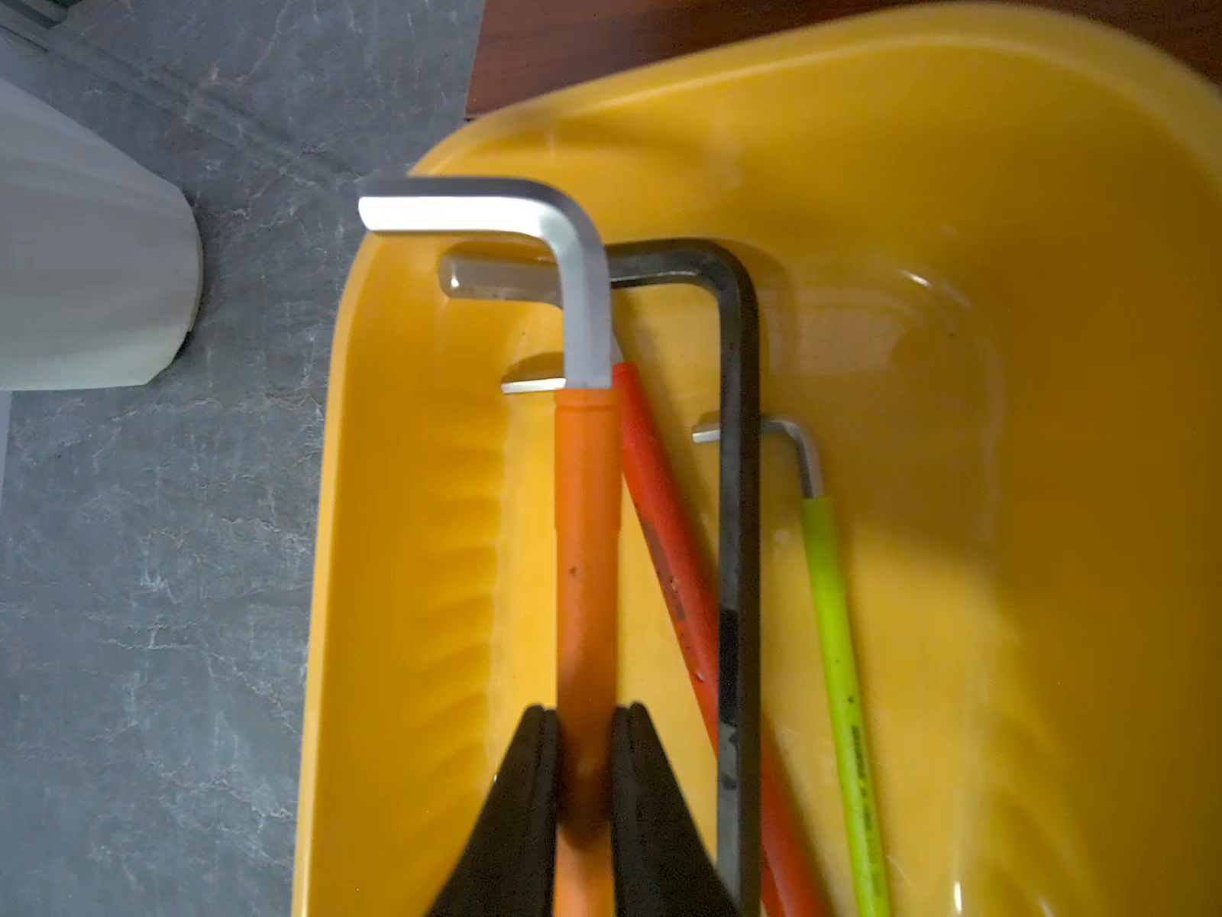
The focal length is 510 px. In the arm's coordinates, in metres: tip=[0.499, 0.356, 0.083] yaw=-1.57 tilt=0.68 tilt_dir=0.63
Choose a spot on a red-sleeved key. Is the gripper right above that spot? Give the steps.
Red-sleeved key: pixel (666, 555)
Spot straight below the gripper: (669, 650)
Offset right in the image ~ 0.004 m
Offset up in the image ~ 0.027 m
Image right, in the arm's axes = (cos(yaw), sin(yaw)) = (cos(-1.57), sin(-1.57)) = (0.001, -1.000)
Image up, in the arm's axes = (-sin(yaw), cos(yaw)) = (1.000, 0.001)
Move = offset right * image right + offset up * image up = 0.004 * (0.001, -1.000) + 0.027 * (1.000, 0.001) = (0.027, -0.004) m
Goal = tip + move = (0.499, 0.356) + (0.027, -0.004) = (0.526, 0.352) m
Length of the move = sqrt(0.027**2 + (-0.004)**2) = 0.027 m
Lined up (within 0.02 m)? 0.027 >= 0.02, so no
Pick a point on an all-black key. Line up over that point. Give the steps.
All-black key: pixel (738, 516)
Spot straight below the gripper: (669, 650)
Offset right in the image ~ 0.024 m
Offset up in the image ~ 0.038 m
Image right, in the arm's axes = (cos(yaw), sin(yaw)) = (cos(-1.57), sin(-1.57)) = (0.001, -1.000)
Image up, in the arm's axes = (-sin(yaw), cos(yaw)) = (1.000, 0.001)
Move = offset right * image right + offset up * image up = 0.024 * (0.001, -1.000) + 0.038 * (1.000, 0.001) = (0.038, -0.024) m
Goal = tip + move = (0.499, 0.356) + (0.038, -0.024) = (0.537, 0.332) m
Length of the move = sqrt(0.038**2 + (-0.024)**2) = 0.045 m
Lined up before the move (within 0.02 m)? 0.045 >= 0.02, so no
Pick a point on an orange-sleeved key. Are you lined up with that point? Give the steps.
Orange-sleeved key: pixel (588, 555)
Spot straight below the gripper: (669, 650)
Offset right in the image ~ 0.010 m, after correcting for the viewing angle (in raw pixels, the point is left of the landing spot)
Offset up in the image ~ 0.034 m
Image right, in the arm's axes = (cos(yaw), sin(yaw)) = (cos(-1.57), sin(-1.57)) = (0.001, -1.000)
Image up, in the arm's axes = (-sin(yaw), cos(yaw)) = (1.000, 0.001)
Move = offset right * image right + offset up * image up = 0.010 * (0.001, -1.000) + 0.034 * (1.000, 0.001) = (0.034, -0.010) m
Goal = tip + move = (0.499, 0.356) + (0.034, -0.010) = (0.533, 0.346) m
Length of the move = sqrt(0.034**2 + (-0.010)**2) = 0.035 m
Lined up (within 0.02 m)? 0.035 >= 0.02, so no
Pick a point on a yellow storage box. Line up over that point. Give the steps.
Yellow storage box: pixel (1110, 238)
Spot straight below the gripper: (669, 650)
Offset right in the image ~ 0.085 m
Offset up in the image ~ 0.081 m
Image right, in the arm's axes = (cos(yaw), sin(yaw)) = (cos(-1.57), sin(-1.57)) = (0.001, -1.000)
Image up, in the arm's axes = (-sin(yaw), cos(yaw)) = (1.000, 0.001)
Move = offset right * image right + offset up * image up = 0.085 * (0.001, -1.000) + 0.081 * (1.000, 0.001) = (0.081, -0.085) m
Goal = tip + move = (0.499, 0.356) + (0.081, -0.085) = (0.580, 0.271) m
Length of the move = sqrt(0.081**2 + (-0.085)**2) = 0.117 m
Lined up before the move (within 0.02 m)? 0.117 >= 0.02, so no
